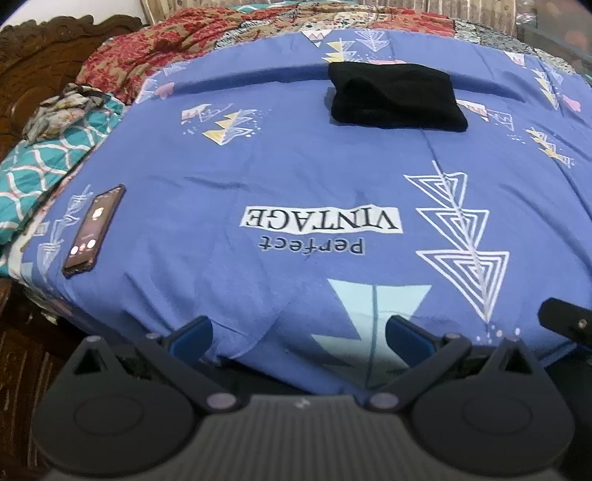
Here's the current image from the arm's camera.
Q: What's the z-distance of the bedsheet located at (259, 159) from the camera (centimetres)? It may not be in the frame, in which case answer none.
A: 34.8 centimeters
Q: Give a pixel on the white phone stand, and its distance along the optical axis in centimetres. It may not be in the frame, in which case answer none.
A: none
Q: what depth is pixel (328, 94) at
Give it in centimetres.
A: 47.4 centimeters
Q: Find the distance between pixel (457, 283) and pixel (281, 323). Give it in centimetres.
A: 15.2 centimeters
